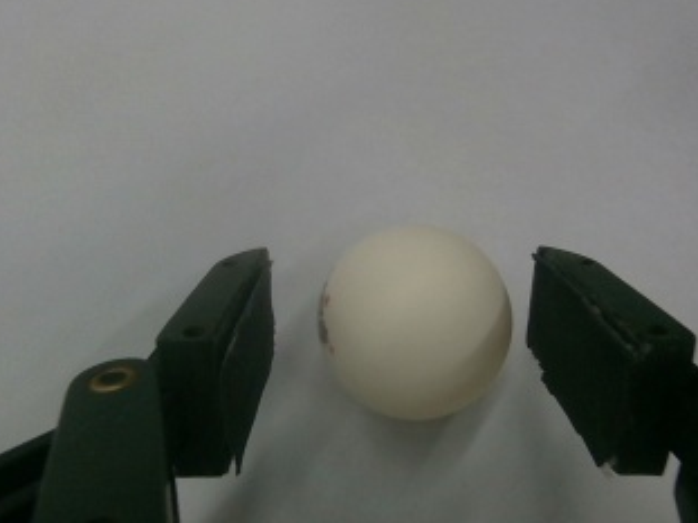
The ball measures 0.037 m across.
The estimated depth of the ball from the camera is 0.087 m.
